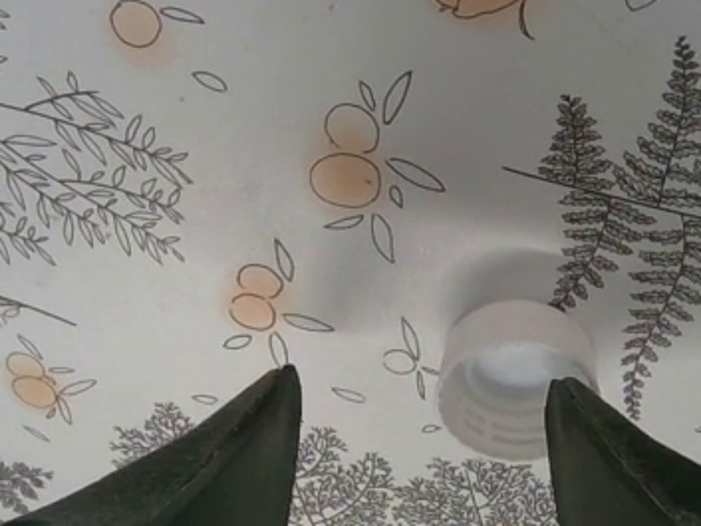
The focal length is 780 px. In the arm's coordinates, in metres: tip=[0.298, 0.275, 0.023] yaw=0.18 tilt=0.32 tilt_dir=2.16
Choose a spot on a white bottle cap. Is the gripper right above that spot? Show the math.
White bottle cap: at (509, 350)
Where the gripper would land: (430, 351)
Error right in the image ≈ 0.016 m
Error up in the image ≈ 0.003 m
Image right, in the arm's axes = (cos(yaw), sin(yaw)) = (cos(0.18), sin(0.18)) = (0.984, 0.179)
Image up, in the arm's axes = (-sin(yaw), cos(yaw)) = (-0.179, 0.984)
Move = error right × image right + error up × image up = 0.016 × (0.984, 0.179) + 0.003 × (-0.179, 0.984) = (0.015, 0.006) m
New position = tip + move = (0.298, 0.275) + (0.015, 0.006) = (0.313, 0.281) m
Distance to move = √(0.015² + 0.006²) = 0.016 m
Lined up (within 0.02 m)? 0.016 < 0.02, so yes
